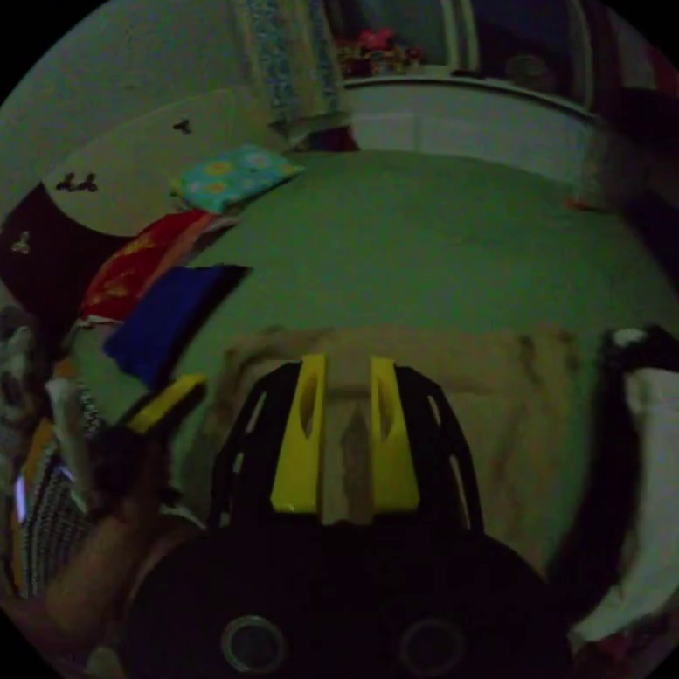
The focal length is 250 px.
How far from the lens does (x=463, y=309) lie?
439 millimetres

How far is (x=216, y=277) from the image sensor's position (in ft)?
1.863

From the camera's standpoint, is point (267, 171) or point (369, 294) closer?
point (369, 294)

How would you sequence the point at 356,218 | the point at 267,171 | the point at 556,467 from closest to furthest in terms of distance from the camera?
the point at 556,467 → the point at 356,218 → the point at 267,171

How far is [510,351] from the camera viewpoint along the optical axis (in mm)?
362

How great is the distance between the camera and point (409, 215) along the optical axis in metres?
0.696

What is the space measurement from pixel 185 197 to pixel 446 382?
4.181ft

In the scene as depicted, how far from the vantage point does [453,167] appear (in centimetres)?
99.5

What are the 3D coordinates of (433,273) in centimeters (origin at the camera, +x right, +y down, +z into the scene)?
(20.3, -14.7, 51.3)

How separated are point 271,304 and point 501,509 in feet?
1.841

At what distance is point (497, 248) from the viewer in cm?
54.6

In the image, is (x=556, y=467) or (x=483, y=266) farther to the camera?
(x=483, y=266)

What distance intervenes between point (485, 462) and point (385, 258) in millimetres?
478

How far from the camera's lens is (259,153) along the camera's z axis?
1083 mm

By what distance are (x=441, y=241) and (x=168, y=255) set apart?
0.895m

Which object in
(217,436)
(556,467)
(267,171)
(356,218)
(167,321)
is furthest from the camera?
(267,171)

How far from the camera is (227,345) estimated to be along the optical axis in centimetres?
48.7

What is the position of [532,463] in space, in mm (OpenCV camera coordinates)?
(272, 167, 251)

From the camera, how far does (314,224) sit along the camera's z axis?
2.466 ft

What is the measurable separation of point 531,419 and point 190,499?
56.5 centimetres

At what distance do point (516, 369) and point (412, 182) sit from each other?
0.880 m

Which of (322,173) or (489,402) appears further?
(322,173)

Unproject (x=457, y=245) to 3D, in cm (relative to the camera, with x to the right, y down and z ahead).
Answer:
(29.8, -24.8, 57.0)
